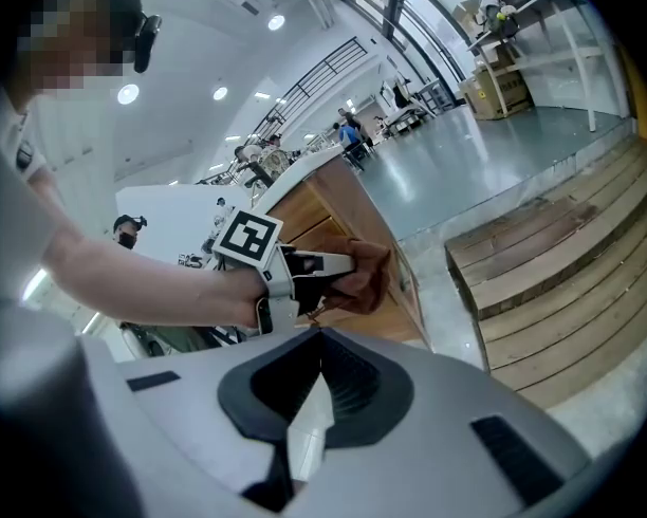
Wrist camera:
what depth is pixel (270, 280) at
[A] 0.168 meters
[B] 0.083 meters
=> A
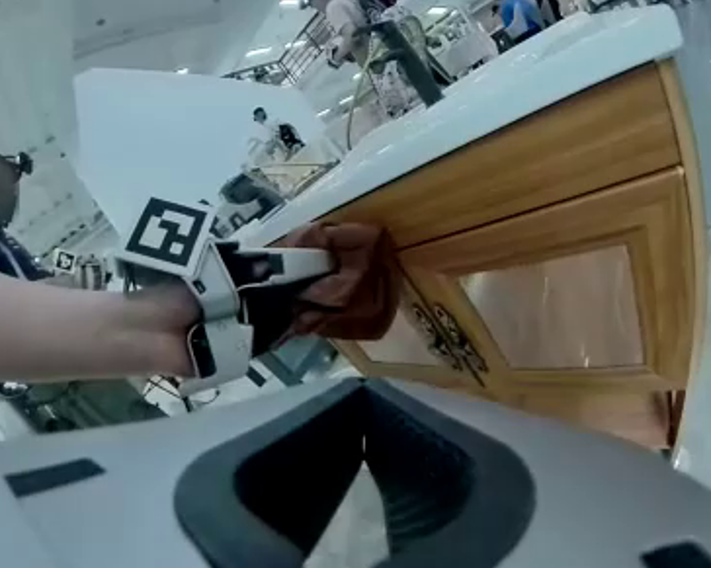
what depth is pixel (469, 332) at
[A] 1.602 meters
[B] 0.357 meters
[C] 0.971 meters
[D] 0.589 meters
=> B
